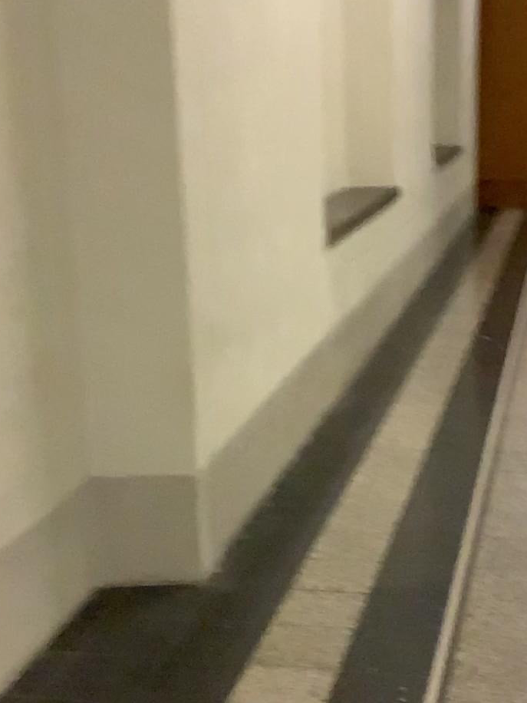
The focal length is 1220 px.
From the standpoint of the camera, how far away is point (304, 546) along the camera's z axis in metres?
3.37

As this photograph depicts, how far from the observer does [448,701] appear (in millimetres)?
2488

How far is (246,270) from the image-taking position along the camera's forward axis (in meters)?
3.55

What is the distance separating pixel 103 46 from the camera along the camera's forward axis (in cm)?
288

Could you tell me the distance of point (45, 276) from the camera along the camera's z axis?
2848mm

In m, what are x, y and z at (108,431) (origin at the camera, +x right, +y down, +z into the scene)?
(-0.38, 0.20, 3.03)

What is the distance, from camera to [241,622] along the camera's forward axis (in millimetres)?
2928

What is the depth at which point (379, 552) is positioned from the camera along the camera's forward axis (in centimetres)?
333

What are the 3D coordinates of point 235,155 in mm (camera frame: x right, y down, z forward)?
(-77, -546, 3423)

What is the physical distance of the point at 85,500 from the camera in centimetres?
304

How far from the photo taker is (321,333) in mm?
4454
